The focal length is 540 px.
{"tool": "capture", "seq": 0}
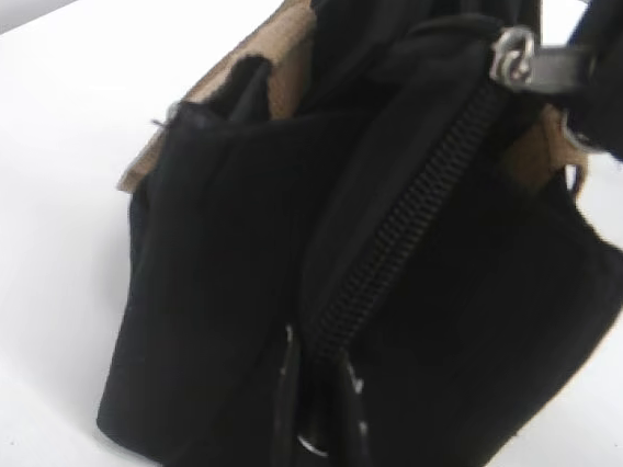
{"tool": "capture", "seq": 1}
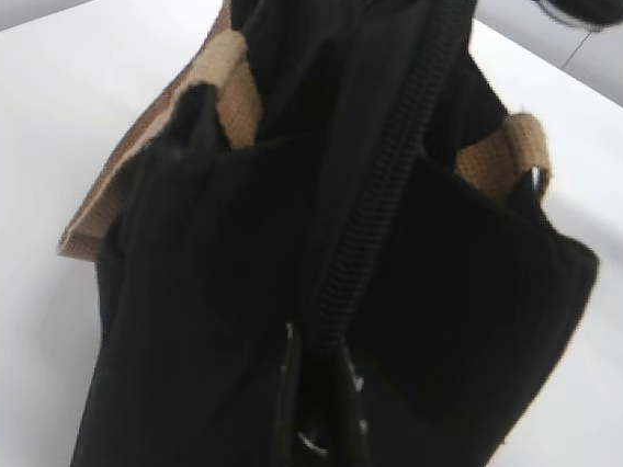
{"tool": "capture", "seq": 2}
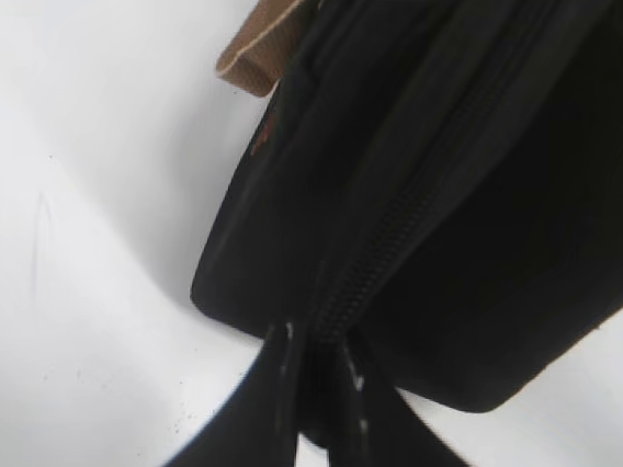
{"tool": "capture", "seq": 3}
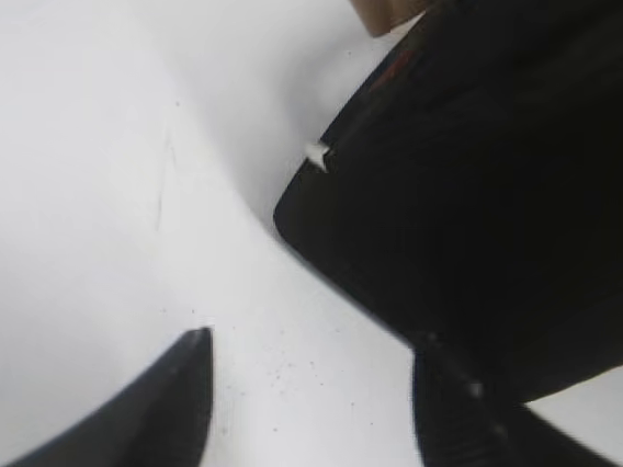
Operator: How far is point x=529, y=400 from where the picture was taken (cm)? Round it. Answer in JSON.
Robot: {"result_cm": 23}
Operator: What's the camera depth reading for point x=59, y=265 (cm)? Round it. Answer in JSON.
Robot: {"result_cm": 20}
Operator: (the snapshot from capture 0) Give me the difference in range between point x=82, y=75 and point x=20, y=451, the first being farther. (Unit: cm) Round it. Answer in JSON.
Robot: {"result_cm": 11}
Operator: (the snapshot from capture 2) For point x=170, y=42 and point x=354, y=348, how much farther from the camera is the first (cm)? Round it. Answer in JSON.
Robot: {"result_cm": 15}
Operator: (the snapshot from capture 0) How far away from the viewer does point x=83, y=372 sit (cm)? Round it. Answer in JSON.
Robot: {"result_cm": 21}
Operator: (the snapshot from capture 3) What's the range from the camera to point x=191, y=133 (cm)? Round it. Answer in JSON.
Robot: {"result_cm": 23}
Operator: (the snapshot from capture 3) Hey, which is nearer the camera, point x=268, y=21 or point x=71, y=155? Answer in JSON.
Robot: {"result": "point x=71, y=155"}
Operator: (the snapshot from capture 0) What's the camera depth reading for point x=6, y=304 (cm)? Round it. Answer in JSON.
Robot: {"result_cm": 22}
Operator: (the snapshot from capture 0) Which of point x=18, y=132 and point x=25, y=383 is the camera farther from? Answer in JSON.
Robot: {"result": "point x=18, y=132"}
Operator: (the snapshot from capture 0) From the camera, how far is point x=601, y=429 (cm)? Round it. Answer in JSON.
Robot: {"result_cm": 25}
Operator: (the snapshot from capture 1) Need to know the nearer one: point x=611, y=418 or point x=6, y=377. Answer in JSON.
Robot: {"result": "point x=6, y=377"}
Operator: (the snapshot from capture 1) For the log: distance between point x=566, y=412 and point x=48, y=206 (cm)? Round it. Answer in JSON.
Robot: {"result_cm": 29}
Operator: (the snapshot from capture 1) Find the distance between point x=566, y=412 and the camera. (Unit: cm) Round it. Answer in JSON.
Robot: {"result_cm": 30}
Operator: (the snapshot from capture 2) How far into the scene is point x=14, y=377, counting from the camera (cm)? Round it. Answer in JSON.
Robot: {"result_cm": 19}
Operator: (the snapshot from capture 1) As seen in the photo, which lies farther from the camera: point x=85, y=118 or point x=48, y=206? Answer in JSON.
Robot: {"result": "point x=85, y=118"}
